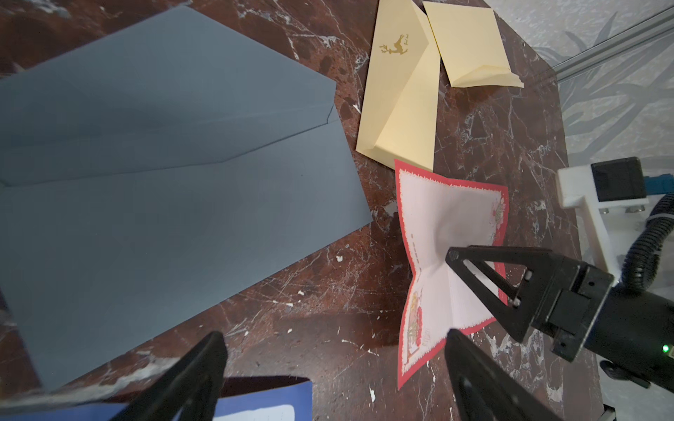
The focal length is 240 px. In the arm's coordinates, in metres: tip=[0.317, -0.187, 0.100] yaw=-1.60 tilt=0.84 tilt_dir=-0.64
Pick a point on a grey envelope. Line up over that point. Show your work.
Grey envelope: at (160, 204)
Where the gripper would land: (269, 306)
Error right in the picture ≈ -0.070 m
Error up in the picture ≈ 0.062 m
Picture right, in the arm's axes = (cos(yaw), sin(yaw)) = (cos(-1.60), sin(-1.60)) = (-0.029, -1.000)
Picture up, in the arm's axes = (-sin(yaw), cos(yaw)) = (1.000, -0.029)
Move = error right × picture right + error up × picture up = -0.070 × (-0.029, -1.000) + 0.062 × (1.000, -0.029) = (0.064, 0.068) m
Target = tip + move = (0.317, -0.187) + (0.064, 0.068) = (0.381, -0.119) m
Length of the move = √(0.064² + 0.068²) = 0.093 m
Lined up already (within 0.02 m)? 0.093 ≥ 0.02, so no
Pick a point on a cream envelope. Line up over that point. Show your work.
Cream envelope: at (396, 132)
Where the gripper would land: (269, 306)
Error right in the picture ≈ 0.129 m
Error up in the picture ≈ 0.156 m
Picture right, in the arm's axes = (cos(yaw), sin(yaw)) = (cos(-1.60), sin(-1.60)) = (-0.029, -1.000)
Picture up, in the arm's axes = (-sin(yaw), cos(yaw)) = (1.000, -0.029)
Move = error right × picture right + error up × picture up = 0.129 × (-0.029, -1.000) + 0.156 × (1.000, -0.029) = (0.152, -0.134) m
Target = tip + move = (0.317, -0.187) + (0.152, -0.134) = (0.469, -0.321) m
Length of the move = √(0.152² + (-0.134)²) = 0.203 m
Lined up already (within 0.02 m)? 0.203 ≥ 0.02, so no
